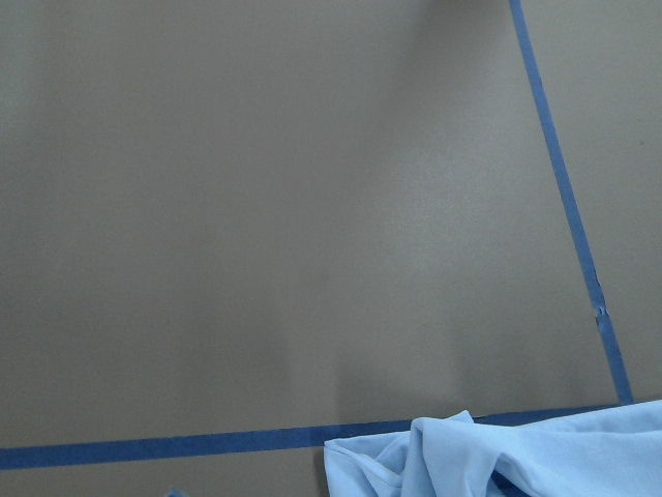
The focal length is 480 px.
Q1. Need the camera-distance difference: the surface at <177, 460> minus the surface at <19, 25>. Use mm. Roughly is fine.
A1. -83 mm

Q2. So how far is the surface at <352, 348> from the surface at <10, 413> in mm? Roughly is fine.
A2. 182 mm

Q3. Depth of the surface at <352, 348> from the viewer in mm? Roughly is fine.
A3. 278 mm

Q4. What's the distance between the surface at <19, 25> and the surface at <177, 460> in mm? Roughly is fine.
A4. 308 mm

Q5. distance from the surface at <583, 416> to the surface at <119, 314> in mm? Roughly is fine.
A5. 273 mm

